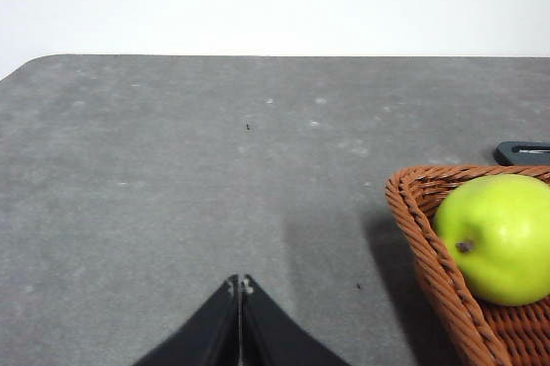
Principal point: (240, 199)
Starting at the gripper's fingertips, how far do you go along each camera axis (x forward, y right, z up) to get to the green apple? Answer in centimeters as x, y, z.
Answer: (9.7, 12.8, 1.5)
